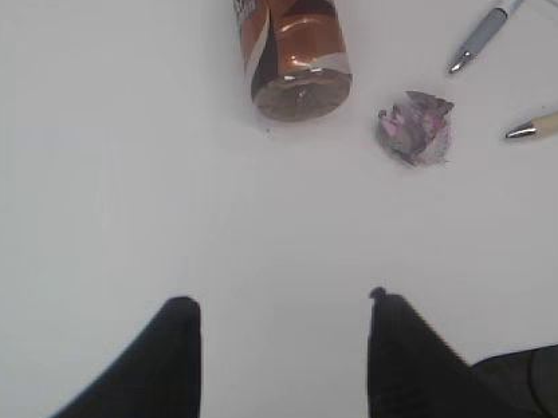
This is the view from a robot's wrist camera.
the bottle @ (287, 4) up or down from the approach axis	Up
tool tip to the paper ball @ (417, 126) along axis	25.8 centimeters
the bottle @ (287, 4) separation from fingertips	26.1 centimeters
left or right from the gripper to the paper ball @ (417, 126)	Right
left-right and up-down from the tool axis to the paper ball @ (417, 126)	7.7 centimeters to the right, 3.9 centimeters down
